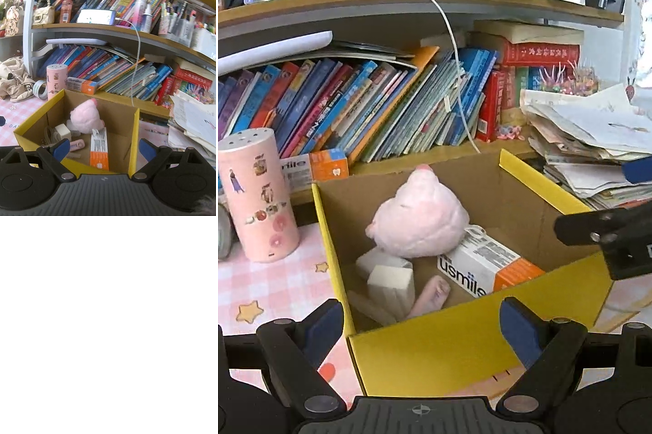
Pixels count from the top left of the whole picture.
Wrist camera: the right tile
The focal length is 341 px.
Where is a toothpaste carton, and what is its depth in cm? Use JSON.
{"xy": [486, 265], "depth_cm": 33.7}
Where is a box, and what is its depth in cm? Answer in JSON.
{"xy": [468, 345], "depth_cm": 23.9}
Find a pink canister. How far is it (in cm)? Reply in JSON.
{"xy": [255, 195], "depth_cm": 37.9}
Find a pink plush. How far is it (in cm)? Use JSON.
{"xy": [420, 220], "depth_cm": 32.1}
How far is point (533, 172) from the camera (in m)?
0.371
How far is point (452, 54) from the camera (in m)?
0.569
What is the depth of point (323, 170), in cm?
51.1
